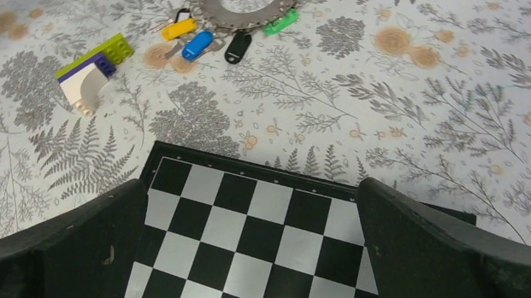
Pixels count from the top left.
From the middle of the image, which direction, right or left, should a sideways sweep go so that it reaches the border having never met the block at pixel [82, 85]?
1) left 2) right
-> 2
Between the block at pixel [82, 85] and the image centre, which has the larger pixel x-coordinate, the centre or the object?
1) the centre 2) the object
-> 1
